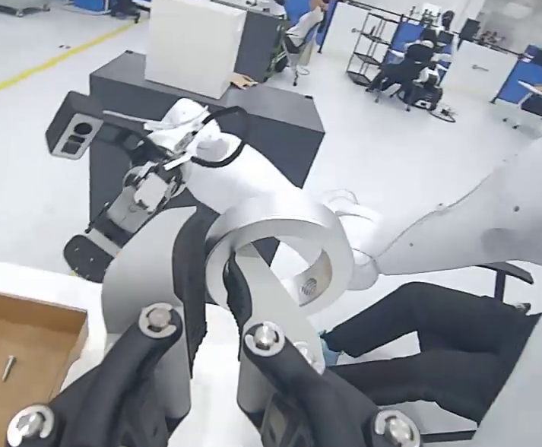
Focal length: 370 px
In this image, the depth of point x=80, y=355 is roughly 55.8 centimetres.
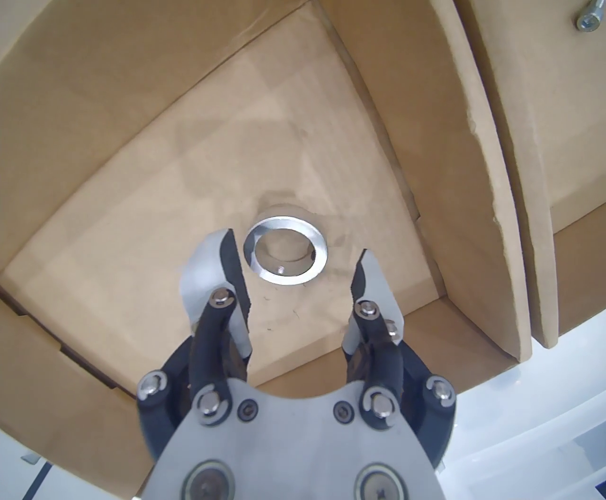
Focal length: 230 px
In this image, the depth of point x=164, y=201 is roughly 13.7 centimetres.
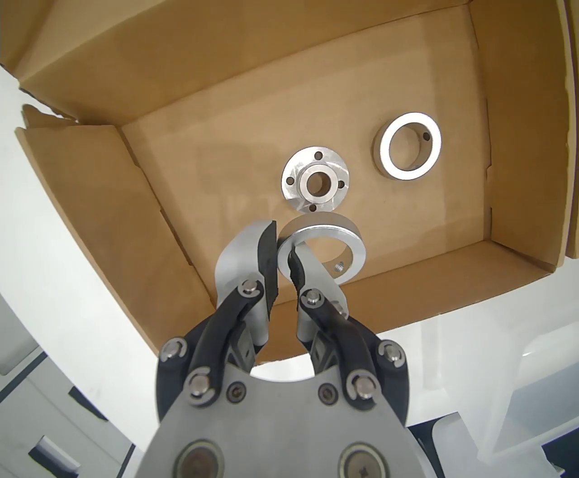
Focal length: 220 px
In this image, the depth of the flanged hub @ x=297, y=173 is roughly 17.6 centimetres.
